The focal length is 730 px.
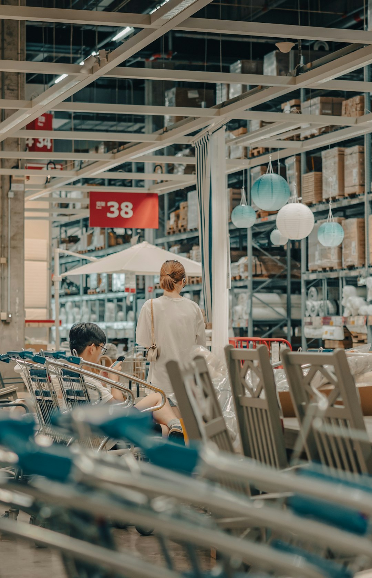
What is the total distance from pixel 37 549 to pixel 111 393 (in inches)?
42.3

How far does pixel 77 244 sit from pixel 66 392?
56.9 ft

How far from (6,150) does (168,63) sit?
6723mm

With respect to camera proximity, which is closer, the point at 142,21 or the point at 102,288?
the point at 142,21

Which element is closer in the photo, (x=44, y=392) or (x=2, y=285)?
(x=44, y=392)

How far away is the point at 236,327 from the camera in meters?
13.9

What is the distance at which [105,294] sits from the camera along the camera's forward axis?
19.6 meters

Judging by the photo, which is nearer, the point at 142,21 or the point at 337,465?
the point at 337,465

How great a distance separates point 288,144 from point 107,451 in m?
6.81

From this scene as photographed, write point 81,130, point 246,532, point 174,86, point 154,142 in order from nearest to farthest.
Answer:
point 246,532, point 154,142, point 174,86, point 81,130

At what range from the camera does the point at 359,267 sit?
11086 mm

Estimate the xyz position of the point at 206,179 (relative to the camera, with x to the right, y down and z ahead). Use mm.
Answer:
(238, -1289, 8609)

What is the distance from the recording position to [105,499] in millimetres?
1136

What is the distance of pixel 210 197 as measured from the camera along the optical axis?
852 centimetres

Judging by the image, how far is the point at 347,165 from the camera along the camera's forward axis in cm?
1105

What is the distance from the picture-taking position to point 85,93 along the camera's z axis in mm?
19297

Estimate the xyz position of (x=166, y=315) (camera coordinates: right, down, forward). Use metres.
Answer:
(-0.15, 0.19, 5.43)

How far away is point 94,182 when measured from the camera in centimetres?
2248

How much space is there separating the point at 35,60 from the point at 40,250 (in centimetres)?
522

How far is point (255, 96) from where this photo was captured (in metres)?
7.73

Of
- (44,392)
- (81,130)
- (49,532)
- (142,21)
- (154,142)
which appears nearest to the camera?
(49,532)

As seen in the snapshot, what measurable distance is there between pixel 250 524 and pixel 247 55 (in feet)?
52.5

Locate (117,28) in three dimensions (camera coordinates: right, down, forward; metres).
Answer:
(-1.43, -5.45, 15.23)
